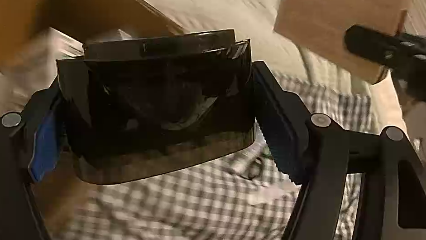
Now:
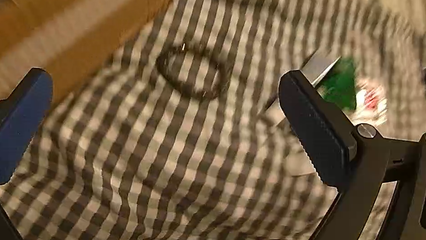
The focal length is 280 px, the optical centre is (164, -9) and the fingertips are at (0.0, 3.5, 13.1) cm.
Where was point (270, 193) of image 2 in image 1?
[239, 217]
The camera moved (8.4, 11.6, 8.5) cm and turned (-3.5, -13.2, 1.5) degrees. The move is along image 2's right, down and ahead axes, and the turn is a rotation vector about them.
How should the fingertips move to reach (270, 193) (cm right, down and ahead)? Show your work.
Same point in image 1: (239, 217)
Lens distortion: too large to triangulate
Depth: about 18.9 cm
Right of the camera: about 9.5 cm
Down from the camera: about 17.9 cm
From the fingertips = (right, down, depth) - fingertips = (9.5, 17.9, 18.9) - (0.0, 3.5, 13.1) = (9.5, 14.4, 5.8) cm
Between the fingers? no
